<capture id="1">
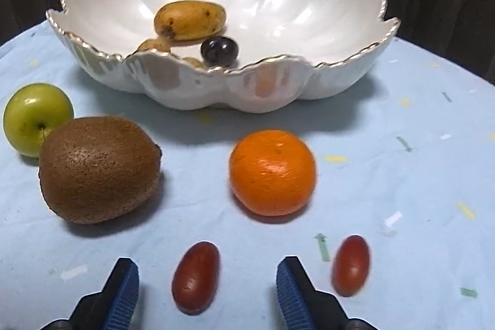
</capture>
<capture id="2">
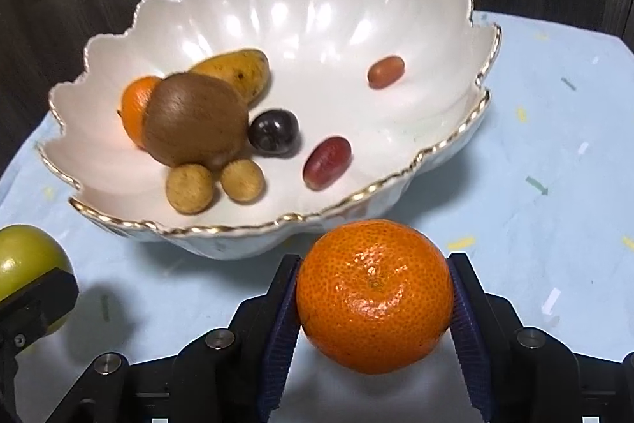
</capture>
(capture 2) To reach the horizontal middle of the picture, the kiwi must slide right.
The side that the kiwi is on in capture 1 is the left.
